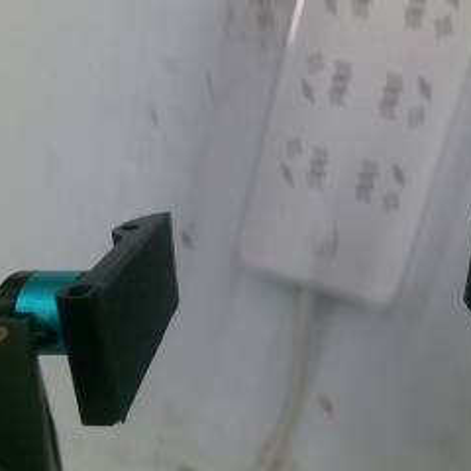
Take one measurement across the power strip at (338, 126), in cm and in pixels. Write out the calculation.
Real span ≈ 8.5 cm
Opposite edges: (274, 107), (439, 157)
Span in the image = √((439 − 274)² + (157 − 107)²) = 172 px
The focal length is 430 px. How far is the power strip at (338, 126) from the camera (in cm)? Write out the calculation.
Depth = focal length × real span ÷ span in the image = 430 × 8.5 ÷ 172 = 21.2 cm
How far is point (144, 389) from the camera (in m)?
0.282
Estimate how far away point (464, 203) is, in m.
0.228
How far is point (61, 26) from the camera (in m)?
0.253
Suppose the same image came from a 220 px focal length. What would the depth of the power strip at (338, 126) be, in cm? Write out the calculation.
Depth = focal length × real span ÷ span in the image = 220 × 8.5 ÷ 172 = 10.9 cm
